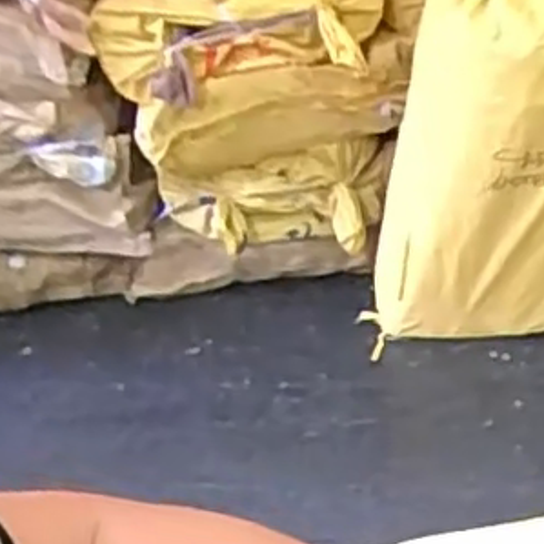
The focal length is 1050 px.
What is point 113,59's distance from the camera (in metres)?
1.666

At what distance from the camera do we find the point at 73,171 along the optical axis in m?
1.763

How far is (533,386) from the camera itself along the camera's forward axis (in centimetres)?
167.7

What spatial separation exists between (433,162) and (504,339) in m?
0.321

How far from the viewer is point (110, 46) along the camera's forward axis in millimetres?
1660

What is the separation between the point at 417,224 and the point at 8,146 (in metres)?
0.665

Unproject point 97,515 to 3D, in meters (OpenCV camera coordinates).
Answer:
(-0.055, 0.077, 0.335)

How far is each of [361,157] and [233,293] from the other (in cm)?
37.6

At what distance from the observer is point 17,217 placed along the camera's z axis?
181.0 cm

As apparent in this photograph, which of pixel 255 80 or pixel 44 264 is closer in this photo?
pixel 255 80

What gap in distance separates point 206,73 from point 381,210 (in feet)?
1.252

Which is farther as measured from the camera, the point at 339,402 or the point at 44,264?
the point at 44,264

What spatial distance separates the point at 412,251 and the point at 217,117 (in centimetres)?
39.0

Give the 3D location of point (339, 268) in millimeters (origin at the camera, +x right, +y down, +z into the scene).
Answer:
(120, -6, 1859)

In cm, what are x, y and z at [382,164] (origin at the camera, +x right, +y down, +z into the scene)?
(18.8, -18.0, 177.5)

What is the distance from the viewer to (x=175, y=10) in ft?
5.472

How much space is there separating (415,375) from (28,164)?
71.2 cm

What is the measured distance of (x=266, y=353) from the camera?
179.5 cm

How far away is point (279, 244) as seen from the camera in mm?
1882

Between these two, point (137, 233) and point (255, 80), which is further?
point (137, 233)

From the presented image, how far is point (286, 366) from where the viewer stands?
175.6 centimetres
